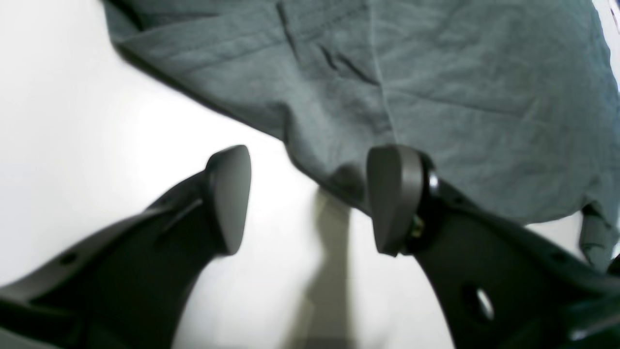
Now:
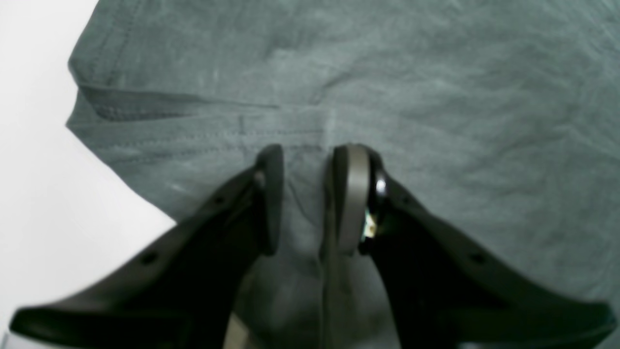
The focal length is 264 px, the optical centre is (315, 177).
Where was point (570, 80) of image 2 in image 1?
out of view
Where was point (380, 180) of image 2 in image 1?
on the gripper
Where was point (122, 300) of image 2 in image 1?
on the gripper
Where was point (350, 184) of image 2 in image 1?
moved
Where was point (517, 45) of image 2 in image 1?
out of view
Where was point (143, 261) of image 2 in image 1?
on the gripper
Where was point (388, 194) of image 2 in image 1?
on the gripper
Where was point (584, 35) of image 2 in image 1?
out of view
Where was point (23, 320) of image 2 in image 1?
on the gripper
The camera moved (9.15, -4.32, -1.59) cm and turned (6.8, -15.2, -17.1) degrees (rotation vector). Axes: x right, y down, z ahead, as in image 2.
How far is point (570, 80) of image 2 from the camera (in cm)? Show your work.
Match in image 1: out of view, so can't triangulate
Estimated depth ~ 17.1 cm
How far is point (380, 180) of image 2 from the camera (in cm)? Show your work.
Match in image 1: it moves with the camera, so can't triangulate
Estimated depth ~ 9.2 cm
